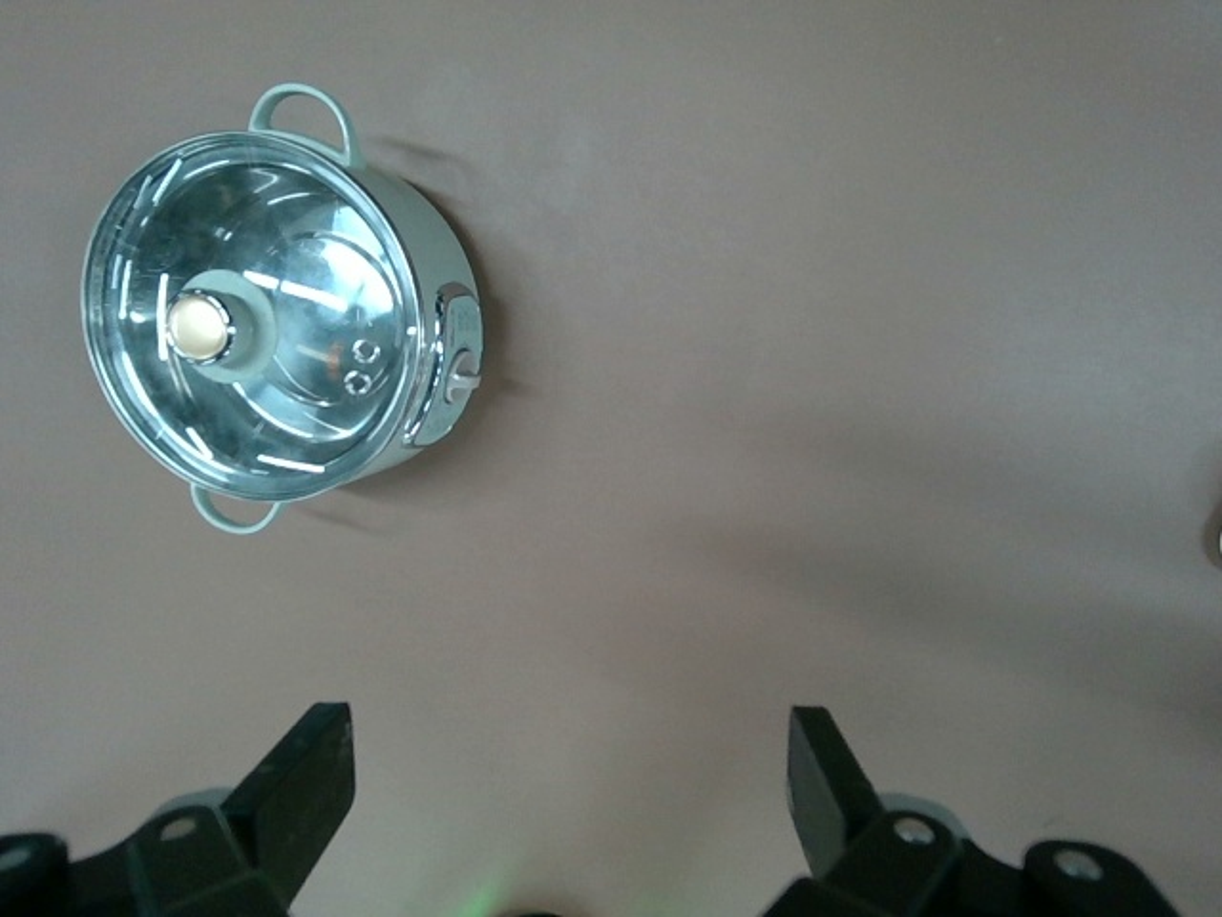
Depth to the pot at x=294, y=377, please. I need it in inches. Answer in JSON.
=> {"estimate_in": 22.5}
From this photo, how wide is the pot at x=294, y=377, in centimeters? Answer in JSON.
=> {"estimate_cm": 26.6}
